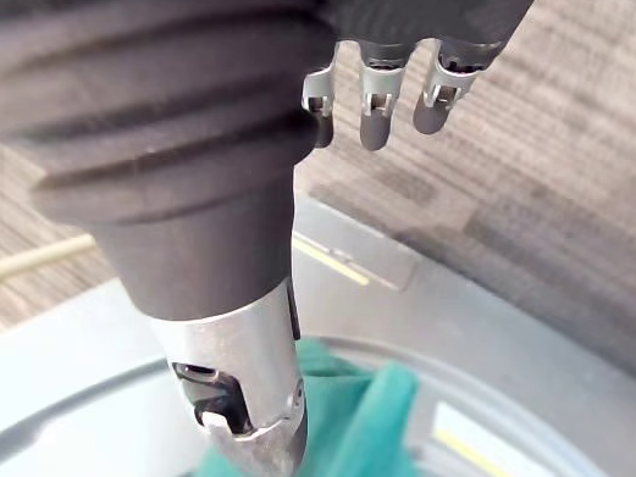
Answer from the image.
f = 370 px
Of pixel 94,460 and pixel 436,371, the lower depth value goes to pixel 94,460.
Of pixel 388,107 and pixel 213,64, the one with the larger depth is pixel 388,107.
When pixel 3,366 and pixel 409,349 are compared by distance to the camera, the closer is pixel 3,366.
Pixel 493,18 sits 3.2in from the camera.
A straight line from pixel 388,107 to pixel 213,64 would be 5.5in long.
